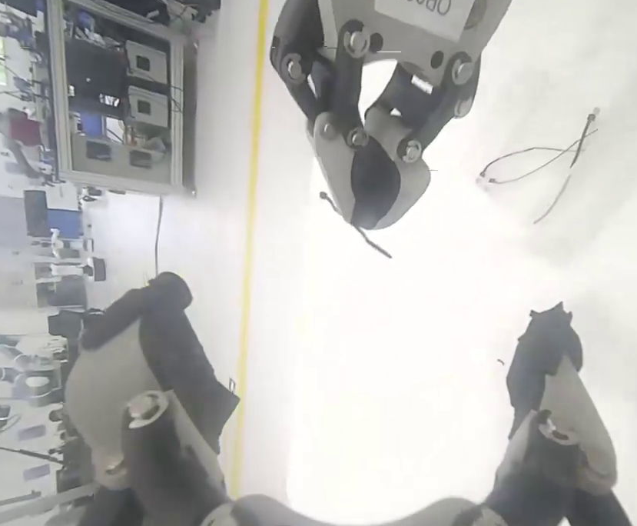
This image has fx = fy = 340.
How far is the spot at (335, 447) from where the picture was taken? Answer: Approximately 541 mm.
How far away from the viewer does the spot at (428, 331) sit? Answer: Approximately 398 mm.
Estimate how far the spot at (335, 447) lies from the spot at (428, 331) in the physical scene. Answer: Approximately 287 mm.
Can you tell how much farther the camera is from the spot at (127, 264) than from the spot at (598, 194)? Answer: Approximately 5077 mm.
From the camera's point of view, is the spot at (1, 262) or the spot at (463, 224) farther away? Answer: The spot at (1, 262).
